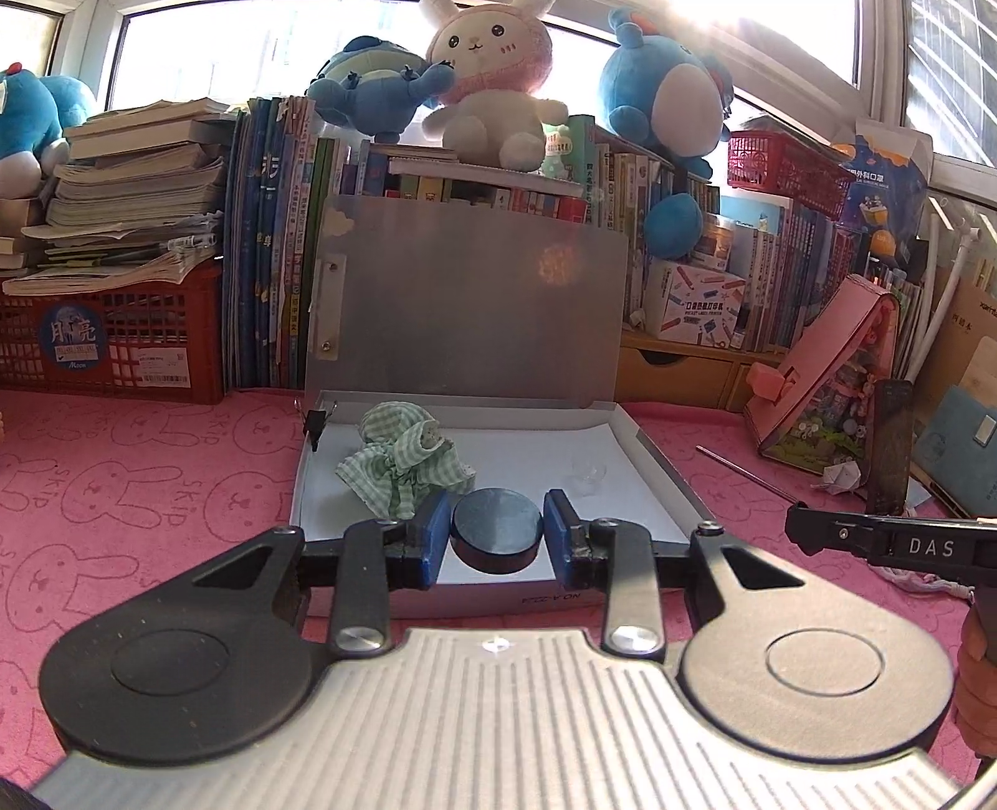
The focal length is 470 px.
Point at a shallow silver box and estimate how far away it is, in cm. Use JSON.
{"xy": [670, 493], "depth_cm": 37.5}
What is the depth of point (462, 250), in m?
0.440
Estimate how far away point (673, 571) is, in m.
0.093
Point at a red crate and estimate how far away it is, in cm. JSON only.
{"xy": [113, 337], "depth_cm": 35.3}
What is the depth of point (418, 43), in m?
0.487
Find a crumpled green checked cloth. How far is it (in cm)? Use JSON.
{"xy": [405, 465], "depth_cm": 30.5}
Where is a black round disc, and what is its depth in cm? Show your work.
Location: (497, 530)
Endpoints: (452, 520), (539, 542)
Size in the image = sqrt((539 - 452)^2 + (542 - 520)^2) = 90 px
Actual size: about 2.6 cm
Distance = focal length * actual size / size in the image = 470 * 2.6 / 90 = 13.6 cm
